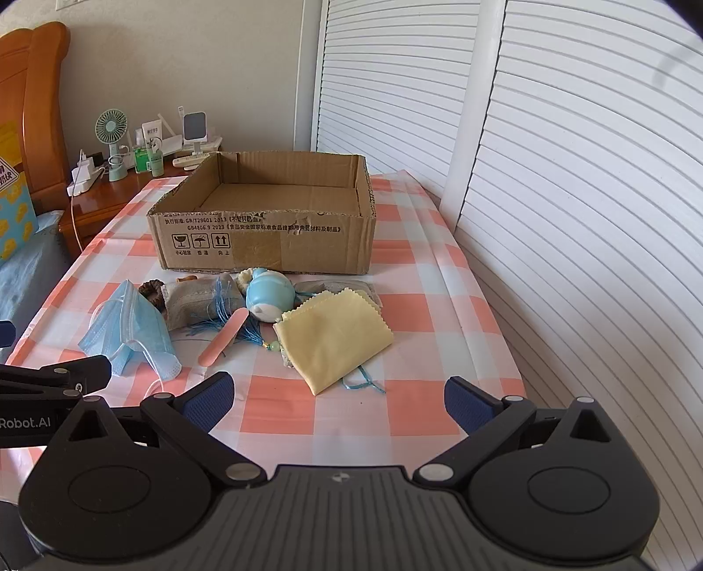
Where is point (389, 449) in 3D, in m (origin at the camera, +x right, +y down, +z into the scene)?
(0.032, 0.106, 0.215)

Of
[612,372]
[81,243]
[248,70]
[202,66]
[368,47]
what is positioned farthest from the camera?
[248,70]

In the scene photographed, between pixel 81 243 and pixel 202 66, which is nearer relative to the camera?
pixel 81 243

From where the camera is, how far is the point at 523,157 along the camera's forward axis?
1.174ft

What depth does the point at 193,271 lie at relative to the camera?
0.35 meters

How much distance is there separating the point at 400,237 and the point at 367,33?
23.89 inches

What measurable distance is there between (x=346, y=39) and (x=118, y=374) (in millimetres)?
945

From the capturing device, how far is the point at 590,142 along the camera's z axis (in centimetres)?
26.0

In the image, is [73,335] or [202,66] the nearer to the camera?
[73,335]

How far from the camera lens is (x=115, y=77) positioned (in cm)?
64.3

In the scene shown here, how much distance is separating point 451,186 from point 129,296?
48.1cm

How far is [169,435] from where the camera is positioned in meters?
0.07

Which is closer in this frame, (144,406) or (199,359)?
(144,406)

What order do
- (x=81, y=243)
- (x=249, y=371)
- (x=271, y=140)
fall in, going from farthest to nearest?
(x=271, y=140) > (x=81, y=243) > (x=249, y=371)

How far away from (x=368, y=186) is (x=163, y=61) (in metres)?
0.89

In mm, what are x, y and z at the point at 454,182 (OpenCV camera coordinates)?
(179, -192, 489)

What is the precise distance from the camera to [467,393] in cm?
11.8

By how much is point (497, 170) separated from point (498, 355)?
274 mm

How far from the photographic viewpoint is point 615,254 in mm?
272

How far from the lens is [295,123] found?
1.04 meters

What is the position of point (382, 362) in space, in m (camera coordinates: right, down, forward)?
(0.033, 0.053, 0.277)

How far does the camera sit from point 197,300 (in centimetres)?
28.6

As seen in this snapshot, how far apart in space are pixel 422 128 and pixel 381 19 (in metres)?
0.32
